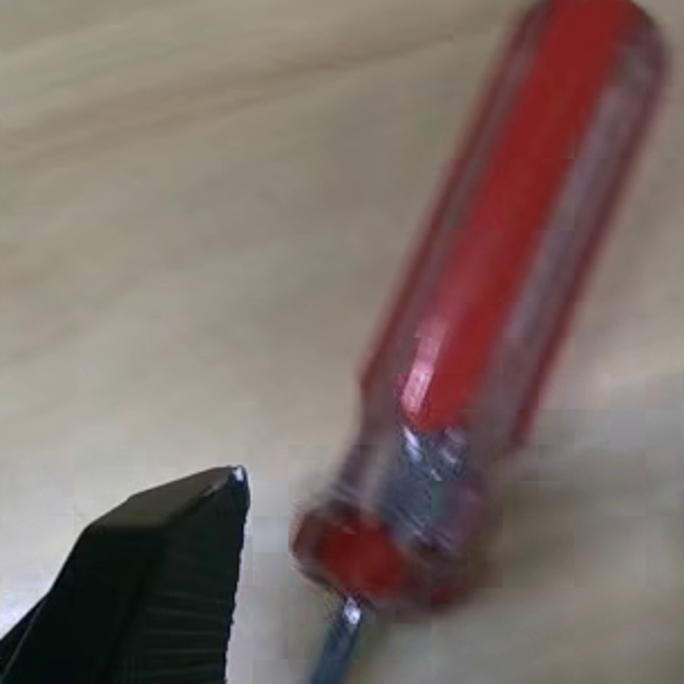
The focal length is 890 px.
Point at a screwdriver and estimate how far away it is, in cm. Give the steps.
Location: (472, 329)
Endpoints: (352, 444), (491, 504)
Apparent size = sqrt((491 - 352)^2 + (504 - 444)^2) = 151 px
True size: about 2.0 cm
Depth = focal length * true size / apparent size = 890 * 2.0 / 151 = 11.8 cm
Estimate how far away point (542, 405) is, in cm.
12.2
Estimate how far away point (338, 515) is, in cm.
10.9
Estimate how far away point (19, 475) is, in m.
0.126
